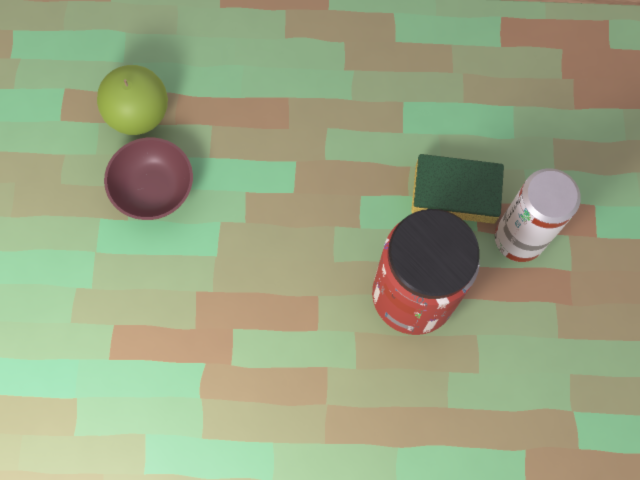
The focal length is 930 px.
camera range to the can at [537, 214]: 837 millimetres
the sponge at [459, 187] range from camera: 955 millimetres
depth at the bowl at [148, 178]: 976 millimetres
farther from lens, the spot at pixel [387, 229] or the spot at pixel [420, 269]: the spot at pixel [387, 229]
sensor-to-spot at pixel [446, 284] distance: 793 millimetres
